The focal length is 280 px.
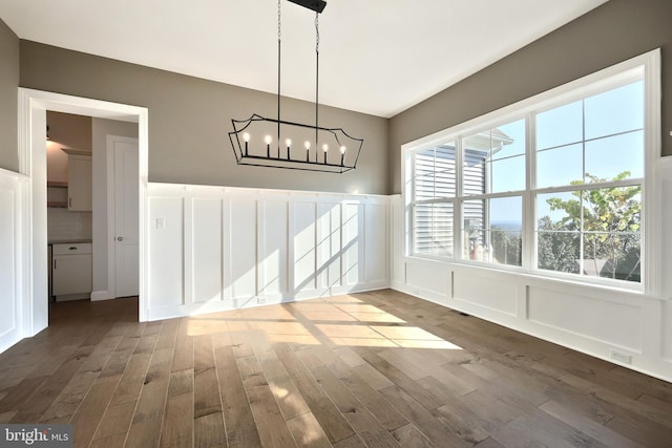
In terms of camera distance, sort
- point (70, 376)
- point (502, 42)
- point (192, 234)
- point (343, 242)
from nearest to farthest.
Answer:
point (70, 376) → point (502, 42) → point (192, 234) → point (343, 242)

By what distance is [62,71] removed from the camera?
312 cm

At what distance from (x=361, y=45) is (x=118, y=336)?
13.3ft

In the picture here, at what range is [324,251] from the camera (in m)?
4.54

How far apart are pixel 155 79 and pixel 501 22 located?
12.8 feet

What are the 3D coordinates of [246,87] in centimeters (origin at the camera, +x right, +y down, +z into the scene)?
(-127, -193, 401)

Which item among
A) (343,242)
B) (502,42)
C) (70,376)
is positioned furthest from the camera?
(343,242)

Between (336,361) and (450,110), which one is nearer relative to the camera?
(336,361)

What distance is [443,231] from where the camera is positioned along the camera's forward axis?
14.0 ft

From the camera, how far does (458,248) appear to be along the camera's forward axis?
3.99m

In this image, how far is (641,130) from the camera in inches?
93.3

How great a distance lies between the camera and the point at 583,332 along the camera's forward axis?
8.59 ft

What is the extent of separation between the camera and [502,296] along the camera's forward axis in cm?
331

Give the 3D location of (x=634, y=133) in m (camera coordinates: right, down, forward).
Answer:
(2.53, -0.76, 2.41)

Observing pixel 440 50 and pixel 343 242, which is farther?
pixel 343 242

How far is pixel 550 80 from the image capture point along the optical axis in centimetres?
288

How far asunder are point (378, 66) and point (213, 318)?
3.73 metres

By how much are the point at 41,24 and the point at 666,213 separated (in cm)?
570

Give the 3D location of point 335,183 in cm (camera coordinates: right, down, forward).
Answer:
(-1, -68, 469)

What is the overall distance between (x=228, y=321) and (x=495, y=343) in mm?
2944

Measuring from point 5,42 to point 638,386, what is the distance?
6.18m

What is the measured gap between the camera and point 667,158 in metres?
2.15

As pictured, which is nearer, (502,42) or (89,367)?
(89,367)
